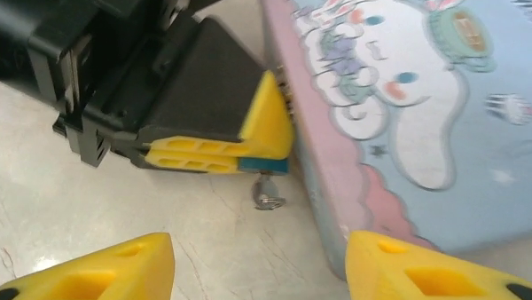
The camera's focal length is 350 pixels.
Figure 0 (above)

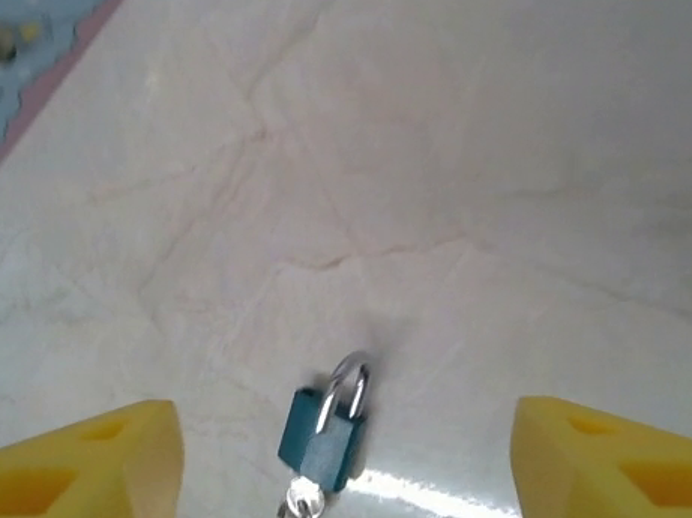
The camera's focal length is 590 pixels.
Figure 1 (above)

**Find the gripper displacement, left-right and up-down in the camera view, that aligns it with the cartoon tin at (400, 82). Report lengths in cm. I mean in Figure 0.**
5.9 right / 2.3 up

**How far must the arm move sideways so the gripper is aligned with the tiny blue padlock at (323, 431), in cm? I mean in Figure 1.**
0.6 left

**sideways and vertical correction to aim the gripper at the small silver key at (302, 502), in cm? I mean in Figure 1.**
1.3 left / 10.5 down

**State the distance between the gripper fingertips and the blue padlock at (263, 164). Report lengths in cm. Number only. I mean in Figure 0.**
7.3

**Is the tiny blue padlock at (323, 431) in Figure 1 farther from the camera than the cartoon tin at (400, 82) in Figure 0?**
Yes

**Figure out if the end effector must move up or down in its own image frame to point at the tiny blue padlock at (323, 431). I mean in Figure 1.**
down

